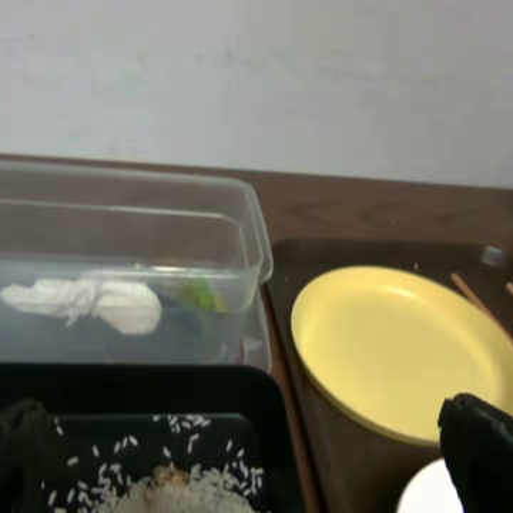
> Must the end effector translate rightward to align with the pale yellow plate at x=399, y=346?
yes
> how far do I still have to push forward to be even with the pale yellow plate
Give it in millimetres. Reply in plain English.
245 millimetres along the approach axis.
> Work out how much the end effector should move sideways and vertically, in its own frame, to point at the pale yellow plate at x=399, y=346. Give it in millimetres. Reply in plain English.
Move the gripper 132 millimetres to the right and 167 millimetres down.
